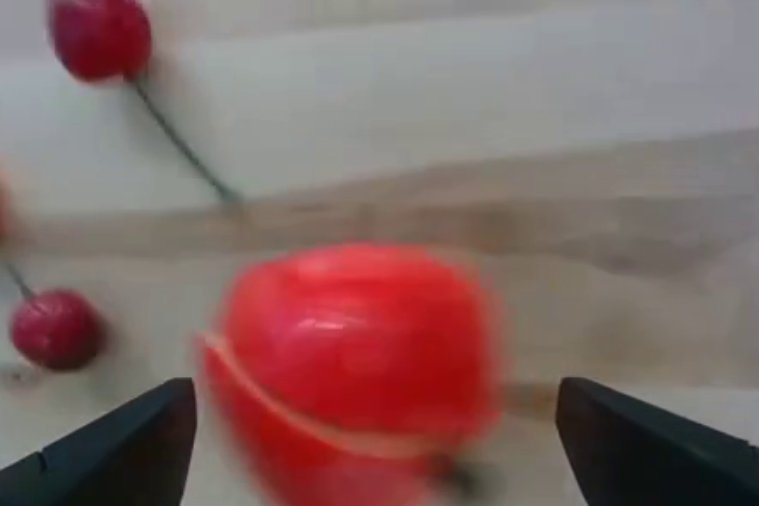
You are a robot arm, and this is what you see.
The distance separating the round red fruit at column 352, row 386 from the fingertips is 0.013 meters.
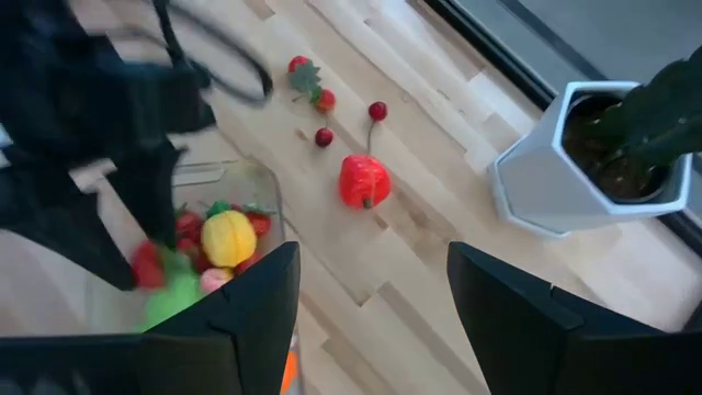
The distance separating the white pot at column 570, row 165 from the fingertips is 0.271 meters.
